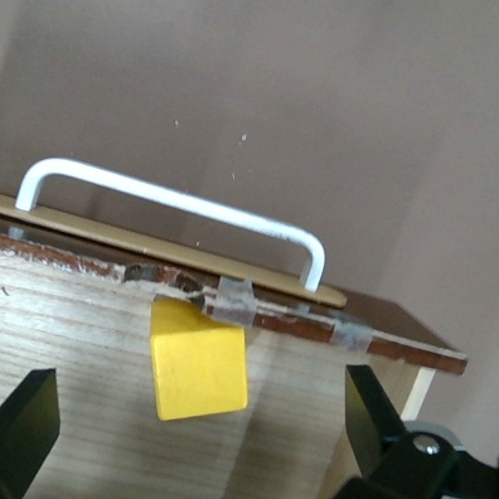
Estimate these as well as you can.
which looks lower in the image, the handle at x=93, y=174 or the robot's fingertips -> The robot's fingertips
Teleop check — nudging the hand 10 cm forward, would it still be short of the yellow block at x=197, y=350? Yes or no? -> No
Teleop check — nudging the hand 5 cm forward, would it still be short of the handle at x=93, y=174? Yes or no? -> Yes
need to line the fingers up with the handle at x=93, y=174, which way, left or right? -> Left
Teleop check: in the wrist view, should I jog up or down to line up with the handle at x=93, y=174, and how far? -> 6 cm up
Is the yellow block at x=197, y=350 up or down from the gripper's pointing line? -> Down
